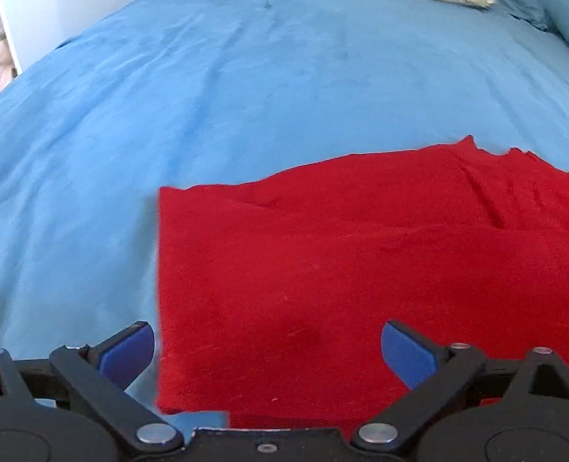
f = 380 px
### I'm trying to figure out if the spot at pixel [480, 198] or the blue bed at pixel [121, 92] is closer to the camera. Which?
spot at pixel [480, 198]

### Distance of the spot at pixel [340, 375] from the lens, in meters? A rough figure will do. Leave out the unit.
0.17

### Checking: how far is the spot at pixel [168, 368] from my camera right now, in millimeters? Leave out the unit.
172

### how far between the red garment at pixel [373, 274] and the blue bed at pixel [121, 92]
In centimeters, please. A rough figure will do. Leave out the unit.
34

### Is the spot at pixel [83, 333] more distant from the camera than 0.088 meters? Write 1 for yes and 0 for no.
1

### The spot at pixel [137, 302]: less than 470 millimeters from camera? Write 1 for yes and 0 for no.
1

